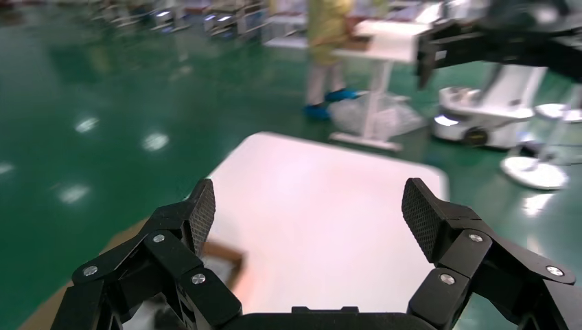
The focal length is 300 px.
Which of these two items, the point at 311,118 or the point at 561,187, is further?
the point at 311,118

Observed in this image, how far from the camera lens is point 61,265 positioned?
113.1 centimetres

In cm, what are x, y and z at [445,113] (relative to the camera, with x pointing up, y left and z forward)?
(30.0, -82.9, 160.8)

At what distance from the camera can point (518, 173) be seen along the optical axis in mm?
1392

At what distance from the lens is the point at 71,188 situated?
1.481 metres

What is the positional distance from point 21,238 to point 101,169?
0.490 metres

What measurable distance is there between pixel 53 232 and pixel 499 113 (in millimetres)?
2117

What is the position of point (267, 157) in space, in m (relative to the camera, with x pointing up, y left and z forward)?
(0.031, 0.066, 0.805)

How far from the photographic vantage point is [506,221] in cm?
120.0

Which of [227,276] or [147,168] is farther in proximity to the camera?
[147,168]

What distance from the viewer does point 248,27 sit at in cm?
389.0

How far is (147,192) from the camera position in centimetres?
147.8

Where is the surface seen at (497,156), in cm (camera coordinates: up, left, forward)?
(6.5, -108.8, 156.9)

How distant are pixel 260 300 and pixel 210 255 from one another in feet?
0.413

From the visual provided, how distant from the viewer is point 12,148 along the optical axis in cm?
172.8

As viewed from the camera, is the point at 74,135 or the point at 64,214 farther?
the point at 74,135

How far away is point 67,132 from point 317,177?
1.907 m

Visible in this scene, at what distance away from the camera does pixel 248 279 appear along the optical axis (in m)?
0.529

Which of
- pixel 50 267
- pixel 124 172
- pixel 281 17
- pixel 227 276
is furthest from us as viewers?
pixel 281 17

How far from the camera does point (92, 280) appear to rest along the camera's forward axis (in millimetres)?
88

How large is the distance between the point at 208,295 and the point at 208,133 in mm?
1948

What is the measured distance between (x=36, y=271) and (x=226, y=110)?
4.756ft

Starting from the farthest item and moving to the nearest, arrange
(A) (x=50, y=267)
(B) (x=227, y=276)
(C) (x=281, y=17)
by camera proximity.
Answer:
(C) (x=281, y=17) > (A) (x=50, y=267) > (B) (x=227, y=276)
